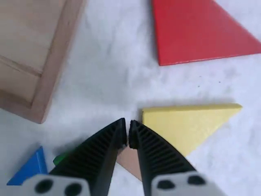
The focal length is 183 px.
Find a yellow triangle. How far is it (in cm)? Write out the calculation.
Location: (183, 122)
Opposite edges: (191, 105), (194, 150)
Span in pixels = sqrt((194 - 191)**2 + (150 - 105)**2) = 45 px
Physical span ~ 3.3 cm
Distance = focal length * physical span / span in pixels = 183 * 3.3 / 45 = 13.4 cm
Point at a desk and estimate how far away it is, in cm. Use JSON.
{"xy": [114, 69], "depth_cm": 12.8}
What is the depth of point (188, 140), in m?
0.132
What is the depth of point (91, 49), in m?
0.124
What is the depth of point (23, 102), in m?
0.128
